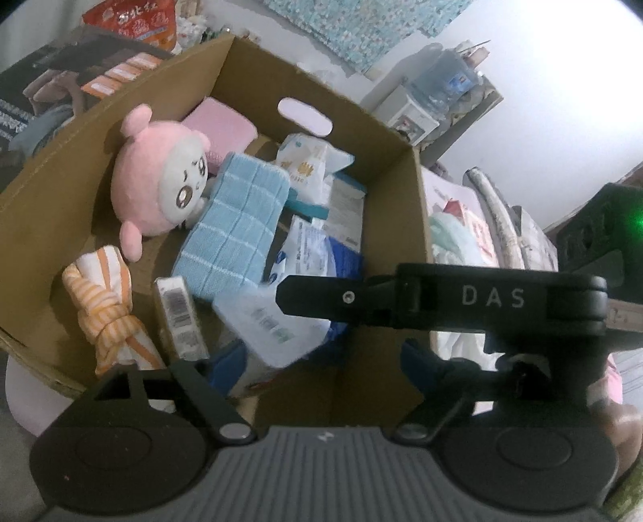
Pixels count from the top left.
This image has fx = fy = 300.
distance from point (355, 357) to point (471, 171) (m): 0.798
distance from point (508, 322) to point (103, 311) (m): 0.216
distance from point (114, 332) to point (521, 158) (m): 2.494
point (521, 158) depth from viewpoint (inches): 70.8
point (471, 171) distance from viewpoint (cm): 81.3
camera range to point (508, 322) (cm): 7.9
